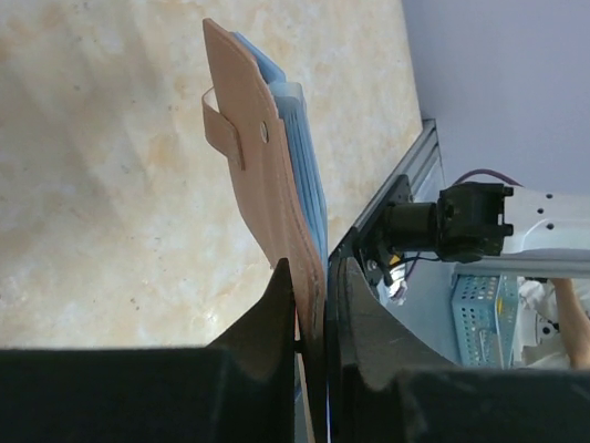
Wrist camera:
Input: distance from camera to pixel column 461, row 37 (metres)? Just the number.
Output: 0.739
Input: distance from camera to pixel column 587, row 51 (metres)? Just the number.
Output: 0.667
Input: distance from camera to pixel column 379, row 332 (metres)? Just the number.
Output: 0.091
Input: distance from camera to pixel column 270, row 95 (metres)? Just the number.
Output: 0.144
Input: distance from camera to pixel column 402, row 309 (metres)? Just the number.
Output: 0.667
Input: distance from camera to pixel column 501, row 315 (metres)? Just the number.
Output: 0.895
